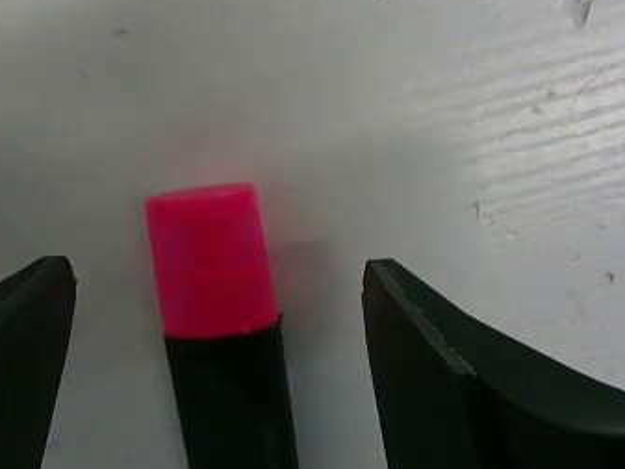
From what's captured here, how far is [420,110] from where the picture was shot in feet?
0.546

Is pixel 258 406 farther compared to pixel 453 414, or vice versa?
pixel 258 406

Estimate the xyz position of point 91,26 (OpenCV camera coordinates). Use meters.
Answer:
(-0.053, -0.050, 0.168)

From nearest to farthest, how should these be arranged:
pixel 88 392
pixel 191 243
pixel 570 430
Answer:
pixel 570 430, pixel 191 243, pixel 88 392

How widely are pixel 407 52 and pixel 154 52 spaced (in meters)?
0.059

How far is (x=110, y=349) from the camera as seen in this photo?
18.2cm

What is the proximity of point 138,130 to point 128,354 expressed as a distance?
0.057 metres

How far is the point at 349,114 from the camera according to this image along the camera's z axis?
0.168 meters

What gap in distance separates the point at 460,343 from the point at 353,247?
7.5cm

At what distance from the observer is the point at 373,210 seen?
0.171 m

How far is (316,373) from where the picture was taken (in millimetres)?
179

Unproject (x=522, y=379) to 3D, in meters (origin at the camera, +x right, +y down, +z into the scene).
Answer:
(0.024, 0.016, 0.086)

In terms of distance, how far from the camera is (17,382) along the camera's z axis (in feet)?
0.369

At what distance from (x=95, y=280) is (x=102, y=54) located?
5.6cm

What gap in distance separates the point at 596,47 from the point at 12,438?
140mm

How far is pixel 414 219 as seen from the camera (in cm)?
17.1

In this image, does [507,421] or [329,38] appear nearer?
[507,421]

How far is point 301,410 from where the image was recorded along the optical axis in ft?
0.592

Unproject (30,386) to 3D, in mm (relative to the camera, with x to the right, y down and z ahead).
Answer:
(-47, 26, 119)

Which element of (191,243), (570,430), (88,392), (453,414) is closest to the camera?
(570,430)

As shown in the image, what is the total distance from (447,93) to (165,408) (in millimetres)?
103

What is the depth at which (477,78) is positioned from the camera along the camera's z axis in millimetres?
164

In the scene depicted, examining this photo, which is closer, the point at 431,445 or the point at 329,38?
the point at 431,445
